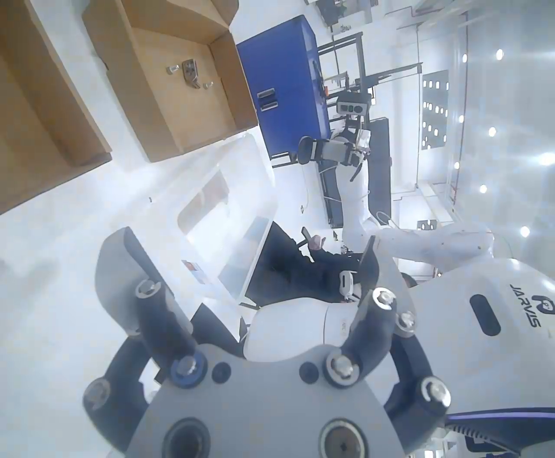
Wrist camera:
How far from the camera would you say point (273, 281) is?
About 114.0 cm.
How far off is point (273, 281) from point (126, 348)?
About 108.6 cm.
How far does point (417, 199) lie from the point of view of this shot?
About 594.4 cm.
Point (212, 219) from point (426, 80), distance?
About 711.2 cm.
Distance from point (417, 199) to point (64, 301)?
About 739.8 cm.
